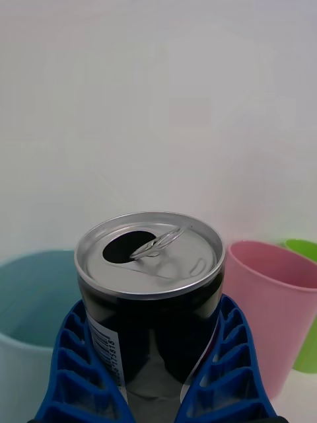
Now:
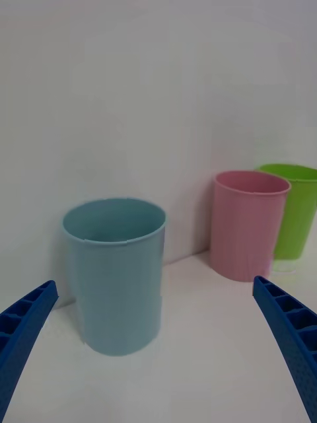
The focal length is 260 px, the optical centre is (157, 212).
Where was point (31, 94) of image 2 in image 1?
out of view
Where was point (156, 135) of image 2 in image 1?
[165, 182]
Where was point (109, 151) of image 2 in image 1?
[95, 190]
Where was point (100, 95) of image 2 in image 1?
[100, 114]
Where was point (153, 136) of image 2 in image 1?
[160, 182]
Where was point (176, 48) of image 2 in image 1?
[213, 82]
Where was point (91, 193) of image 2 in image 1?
[56, 241]
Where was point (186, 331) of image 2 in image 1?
out of view
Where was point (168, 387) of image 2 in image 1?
out of view
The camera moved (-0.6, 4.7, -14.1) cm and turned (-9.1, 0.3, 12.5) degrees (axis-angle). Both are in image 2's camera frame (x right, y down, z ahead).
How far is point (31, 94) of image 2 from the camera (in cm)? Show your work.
Same point in image 1: out of view, so can't triangulate
Depth by eye ≈ 38.5 cm
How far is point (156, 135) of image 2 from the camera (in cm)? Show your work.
Same point in image 1: (165, 182)
Lens distortion: small
Without the rotation = (165, 182) rotated by (9.1, -0.3, -12.5) degrees = (152, 138)
Shift in x = 152 − 156 = -4 px, too small to triangulate
Depth by eye ≈ 51.5 cm
